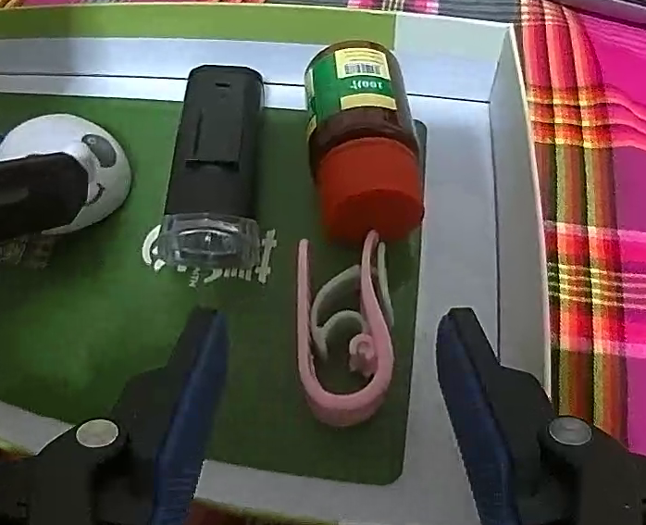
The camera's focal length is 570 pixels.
Input: Could you check if point x=618, y=343 is closer to the camera than 7 centimeters? Answer yes or no.
Output: no
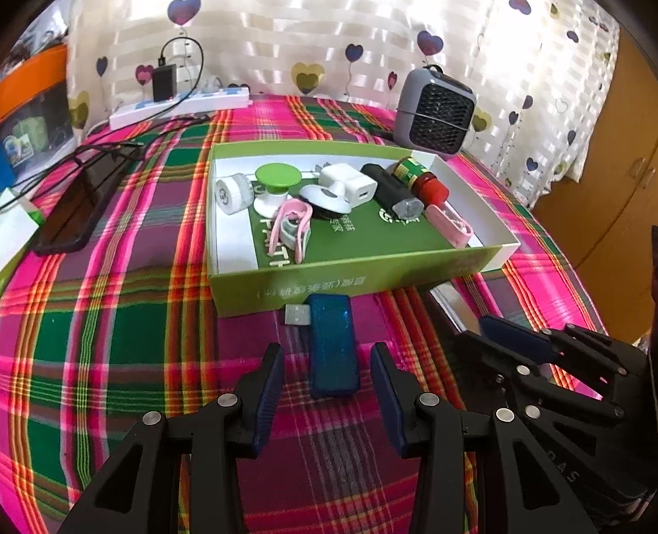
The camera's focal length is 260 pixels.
Input: Could you check if point x=121, y=210 is closer to the camera than 30 centimeters? Answer yes or no.
Output: yes
